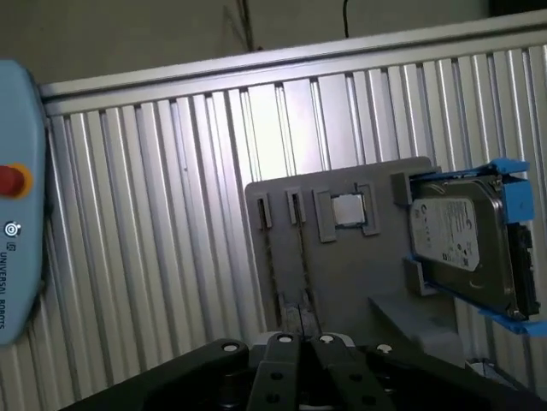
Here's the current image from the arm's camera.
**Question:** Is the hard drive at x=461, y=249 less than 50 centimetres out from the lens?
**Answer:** yes

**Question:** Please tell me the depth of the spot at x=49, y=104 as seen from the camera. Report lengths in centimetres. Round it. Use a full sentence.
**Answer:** The distance between the lens and the spot at x=49, y=104 is 37 centimetres.

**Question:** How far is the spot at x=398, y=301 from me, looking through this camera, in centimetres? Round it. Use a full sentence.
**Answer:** Looking through the camera, the spot at x=398, y=301 is about 34 centimetres away.

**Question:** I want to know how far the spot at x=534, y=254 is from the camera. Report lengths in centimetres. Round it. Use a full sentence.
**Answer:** Seen from the camera, the spot at x=534, y=254 lies at a depth of 38 centimetres.

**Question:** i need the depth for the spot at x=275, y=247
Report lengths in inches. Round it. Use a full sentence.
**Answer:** The depth of the spot at x=275, y=247 is 14 inches.

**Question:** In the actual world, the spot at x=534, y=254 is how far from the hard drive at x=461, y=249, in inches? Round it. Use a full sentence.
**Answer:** Going straight from the spot at x=534, y=254 to the hard drive at x=461, y=249 covers 7 inches.

